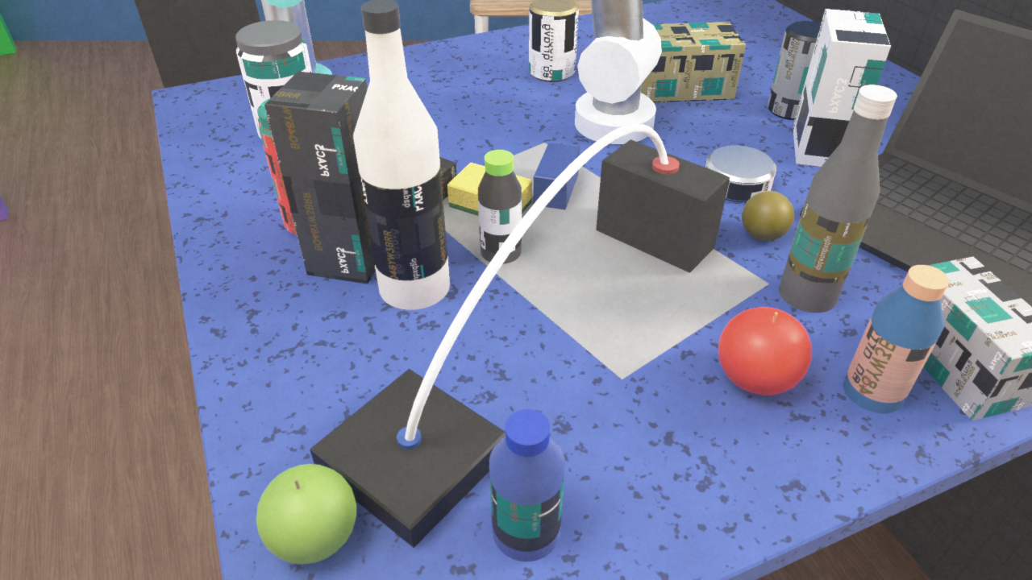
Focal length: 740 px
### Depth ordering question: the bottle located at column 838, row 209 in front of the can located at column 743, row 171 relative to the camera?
Yep

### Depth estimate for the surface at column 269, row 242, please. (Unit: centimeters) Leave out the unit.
85.4

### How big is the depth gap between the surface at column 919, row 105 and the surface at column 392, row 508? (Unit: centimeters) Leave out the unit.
37.9

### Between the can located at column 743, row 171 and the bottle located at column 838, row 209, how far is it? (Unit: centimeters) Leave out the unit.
23.2

